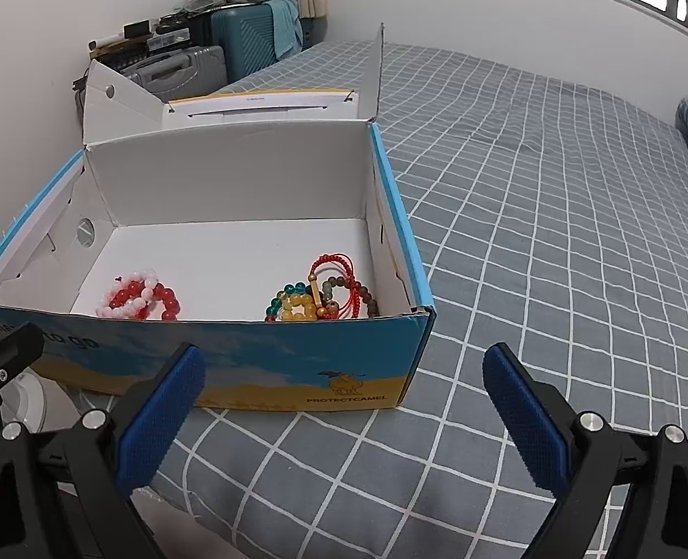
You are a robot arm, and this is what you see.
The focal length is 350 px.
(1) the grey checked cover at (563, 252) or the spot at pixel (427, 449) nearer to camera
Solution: the spot at pixel (427, 449)
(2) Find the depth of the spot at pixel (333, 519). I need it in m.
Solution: 0.18 m
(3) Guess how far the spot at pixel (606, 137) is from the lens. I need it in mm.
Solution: 662 mm
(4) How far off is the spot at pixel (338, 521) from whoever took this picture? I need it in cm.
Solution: 18 cm
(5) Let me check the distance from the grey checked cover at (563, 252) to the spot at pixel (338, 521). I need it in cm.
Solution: 37 cm
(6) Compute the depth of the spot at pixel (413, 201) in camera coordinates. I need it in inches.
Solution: 17 in
